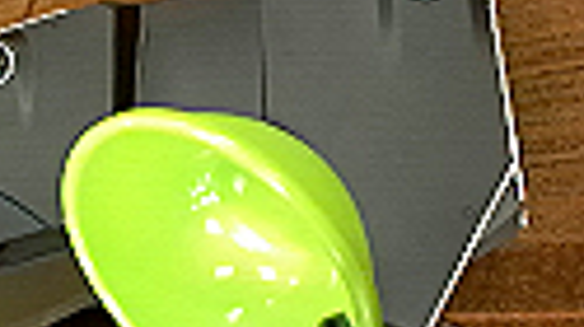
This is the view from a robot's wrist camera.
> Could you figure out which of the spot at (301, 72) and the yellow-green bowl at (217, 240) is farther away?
The spot at (301, 72) lies farther out.
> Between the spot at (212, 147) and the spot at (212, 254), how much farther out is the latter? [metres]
The gap is 0.039m.
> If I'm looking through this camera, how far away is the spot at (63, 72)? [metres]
Close to 0.534m.
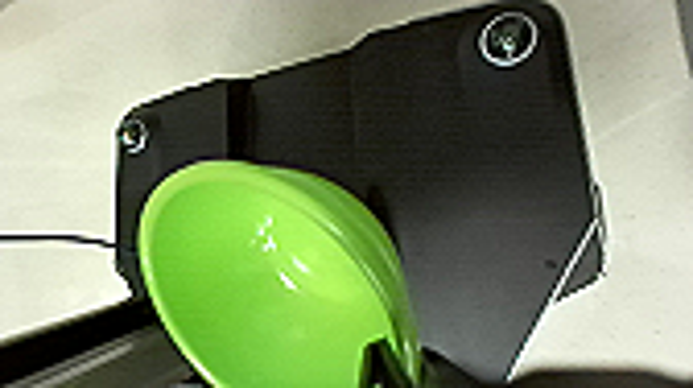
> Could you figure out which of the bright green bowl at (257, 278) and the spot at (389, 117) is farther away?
The spot at (389, 117) lies farther out.
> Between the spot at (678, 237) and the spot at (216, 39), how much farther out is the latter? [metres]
The gap is 0.298m.
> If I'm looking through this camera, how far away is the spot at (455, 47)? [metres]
Close to 0.406m.
